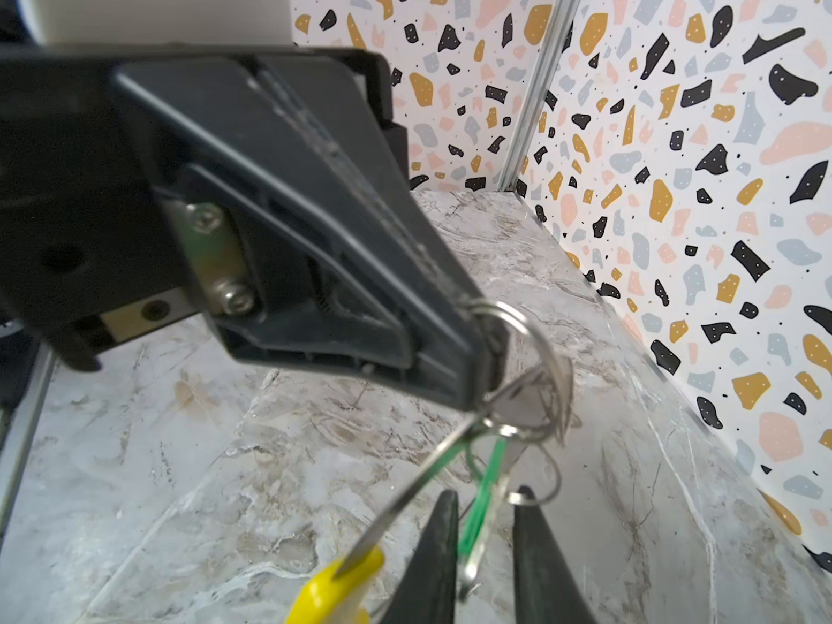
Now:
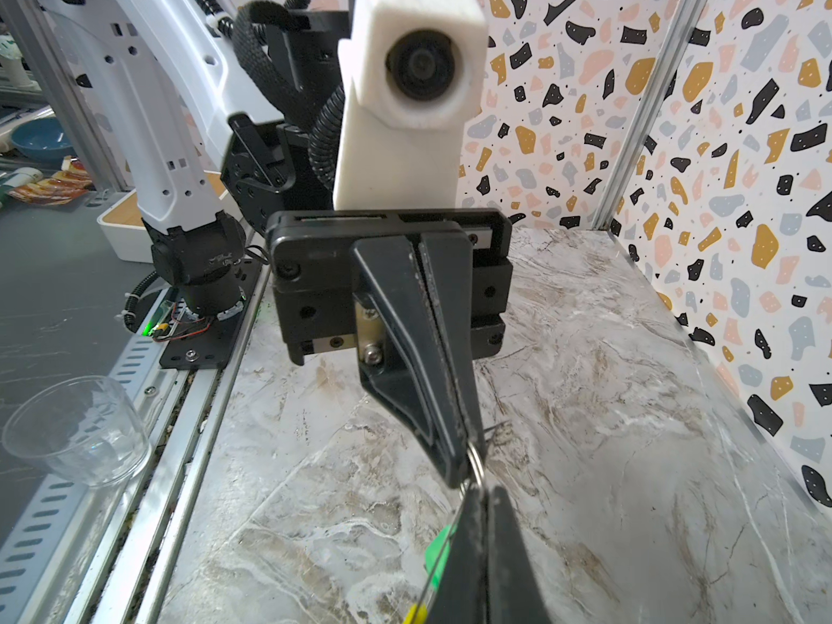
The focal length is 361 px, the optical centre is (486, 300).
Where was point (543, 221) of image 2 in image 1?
[448, 184]
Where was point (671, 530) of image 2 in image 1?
[602, 483]
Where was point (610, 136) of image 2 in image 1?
[510, 89]
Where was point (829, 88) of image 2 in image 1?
[713, 44]
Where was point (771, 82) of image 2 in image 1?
[662, 36]
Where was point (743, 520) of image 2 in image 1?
[659, 457]
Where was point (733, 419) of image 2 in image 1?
[641, 365]
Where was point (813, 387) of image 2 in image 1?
[704, 327]
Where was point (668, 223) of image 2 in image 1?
[572, 182]
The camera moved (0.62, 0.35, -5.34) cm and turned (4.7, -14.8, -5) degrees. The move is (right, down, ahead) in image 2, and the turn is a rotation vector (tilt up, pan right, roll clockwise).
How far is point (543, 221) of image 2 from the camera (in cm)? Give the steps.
Match in image 1: (448, 184)
Lens distortion: small
With the camera's turn undone = (448, 184) rotated by (-4.7, 14.8, 5) degrees = (550, 216)
Shift in x = 550 - 543 = 7 px, too small to triangulate
Depth by eye ≈ 92.3 cm
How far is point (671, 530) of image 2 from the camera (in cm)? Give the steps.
Match in image 1: (602, 483)
Lens distortion: small, but non-square pixels can throw off triangulation
Depth by eye ≈ 41.4 cm
